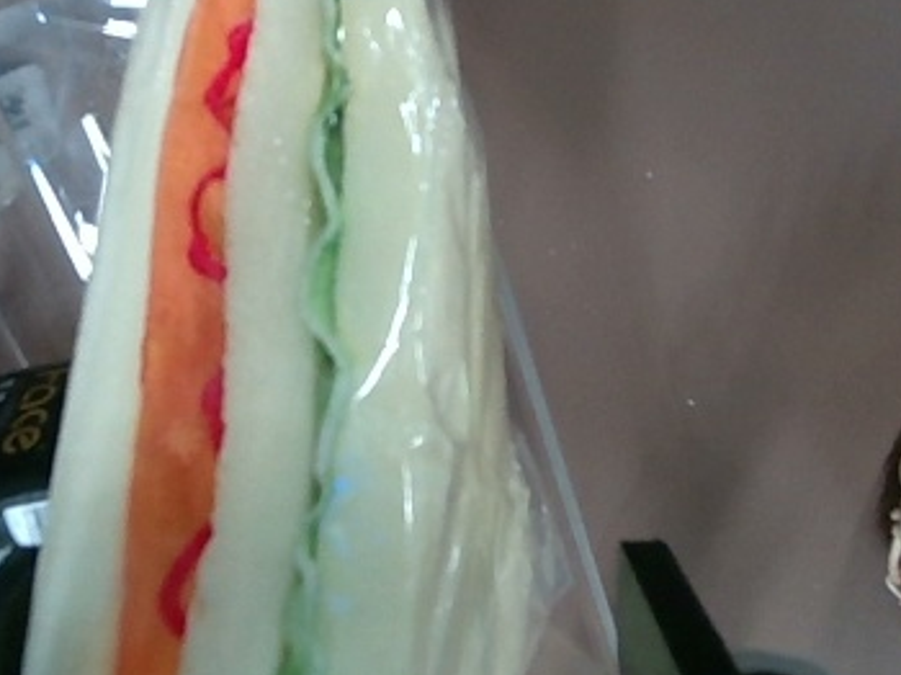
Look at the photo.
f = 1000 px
Which way is the sandwich from the fingertips, left or right, and how far? Reply in plain English.
In the left-right direction, the sandwich is displaced from the claw by 0.006 m left.

